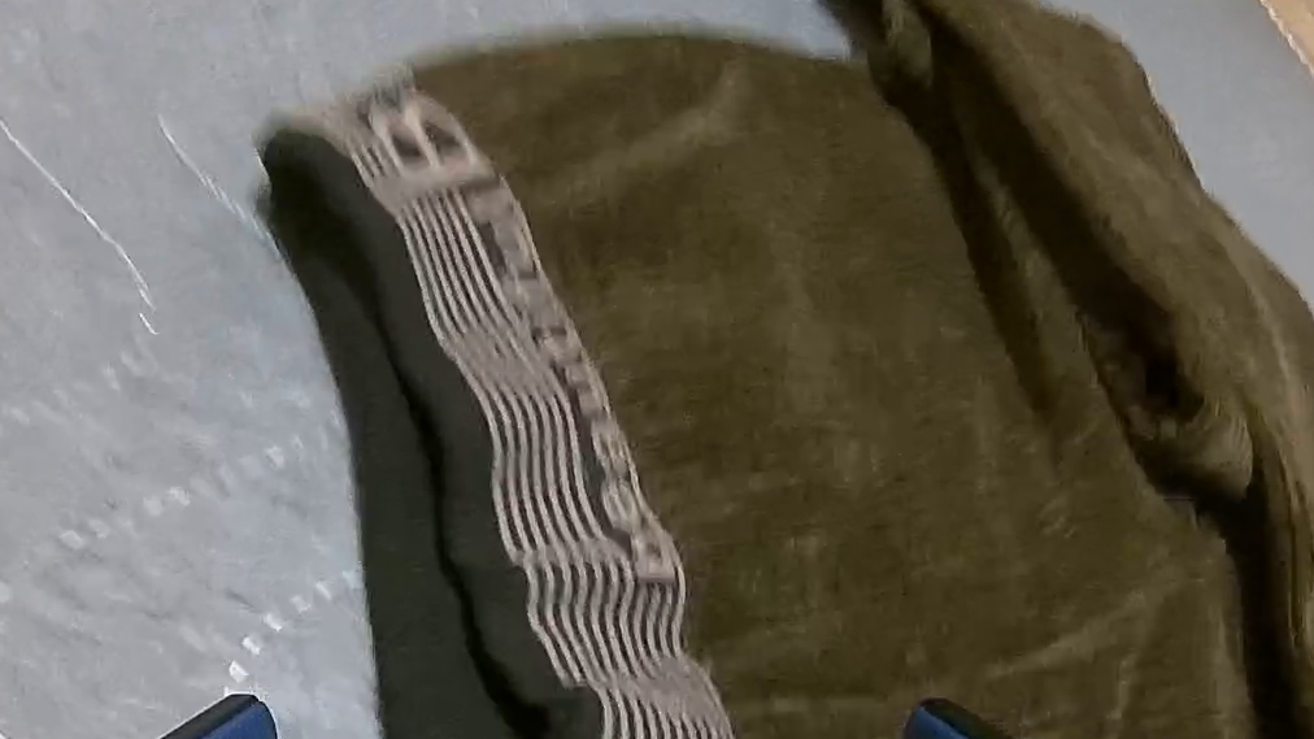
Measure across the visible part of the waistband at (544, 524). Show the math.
Physical span ≈ 5.6 cm
Opposite edges: (363, 561), (648, 503)
Span in pixels = √((648 - 363)² + (561 - 503)²) = 291 px
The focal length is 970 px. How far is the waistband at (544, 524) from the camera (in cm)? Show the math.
Depth = focal length × physical span / span in pixels = 970 × 5.6 / 291 = 18.7 cm
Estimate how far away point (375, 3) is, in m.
0.257
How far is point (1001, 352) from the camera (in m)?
0.285
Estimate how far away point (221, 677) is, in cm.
16.1
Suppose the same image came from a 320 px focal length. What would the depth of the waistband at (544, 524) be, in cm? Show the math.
Depth = focal length × physical span / span in pixels = 320 × 5.6 / 291 = 6.2 cm
